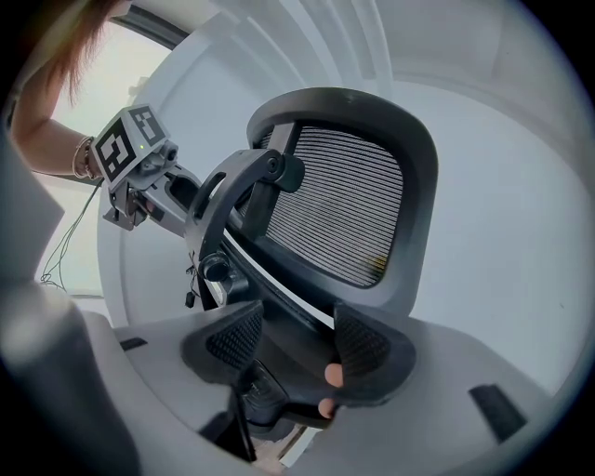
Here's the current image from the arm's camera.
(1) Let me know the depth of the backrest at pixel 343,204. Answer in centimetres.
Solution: ~11.2 cm
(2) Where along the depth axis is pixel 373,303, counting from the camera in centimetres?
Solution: ~9.6 cm
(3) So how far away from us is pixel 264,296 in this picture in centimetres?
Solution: ~10.1 cm
